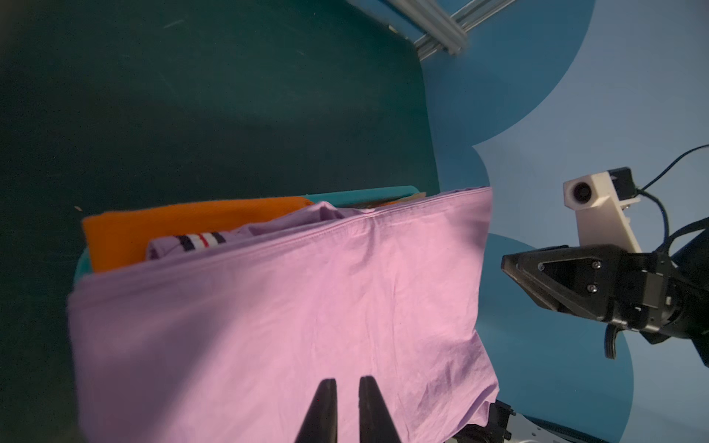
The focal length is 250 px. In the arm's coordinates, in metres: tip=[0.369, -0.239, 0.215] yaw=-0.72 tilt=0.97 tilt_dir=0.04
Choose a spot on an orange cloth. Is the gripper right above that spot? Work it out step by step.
Orange cloth: at (119, 233)
Where the gripper would land: (266, 337)
Gap right in the picture: about -0.065 m
Gap up in the picture: about 0.052 m
Picture right, in the arm's axes = (cos(yaw), sin(yaw)) = (cos(-0.72), sin(-0.72)) = (0.752, -0.659)
Picture up, in the arm's axes = (-sin(yaw), cos(yaw)) = (0.659, 0.752)
Move = gap right * picture right + gap up * picture up = -0.065 * (0.752, -0.659) + 0.052 * (0.659, 0.752) = (-0.015, 0.082) m
New position = tip + move = (0.369, -0.239) + (-0.015, 0.082) = (0.354, -0.157) m
Length of the move = sqrt((-0.015)^2 + 0.082^2) = 0.083 m
Lined up (within 0.02 m)? 0.083 >= 0.02, so no
